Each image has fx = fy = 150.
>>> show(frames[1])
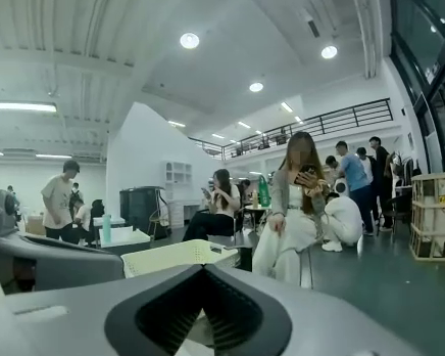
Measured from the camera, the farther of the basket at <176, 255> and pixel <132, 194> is pixel <132, 194>.
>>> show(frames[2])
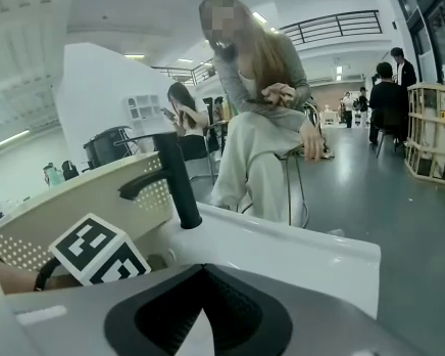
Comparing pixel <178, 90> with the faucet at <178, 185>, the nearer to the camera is the faucet at <178, 185>.
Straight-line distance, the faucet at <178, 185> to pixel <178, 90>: 137 cm.
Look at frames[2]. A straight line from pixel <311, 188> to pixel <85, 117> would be 380 cm long.
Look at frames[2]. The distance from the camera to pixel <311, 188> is 124 cm.
